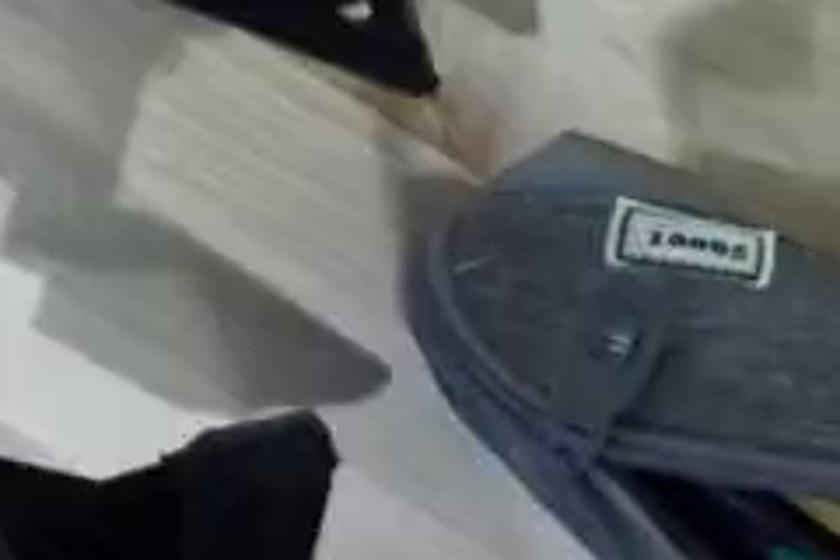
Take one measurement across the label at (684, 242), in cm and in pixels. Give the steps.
Physical size ≈ 3.7 cm
Endpoints: (607, 231), (773, 256)
Size in the image = sqrt((773 - 607)^2 + (256 - 231)^2) = 168 px
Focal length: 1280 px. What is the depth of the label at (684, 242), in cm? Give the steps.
Distance from the camera = focal length * physical size / size in the image = 1280 * 3.7 / 168 = 28.2 cm
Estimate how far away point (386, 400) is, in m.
0.352
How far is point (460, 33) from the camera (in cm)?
31.6
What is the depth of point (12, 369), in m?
0.361
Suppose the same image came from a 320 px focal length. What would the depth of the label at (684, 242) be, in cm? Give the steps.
Distance from the camera = focal length * physical size / size in the image = 320 * 3.7 / 168 = 7.0 cm
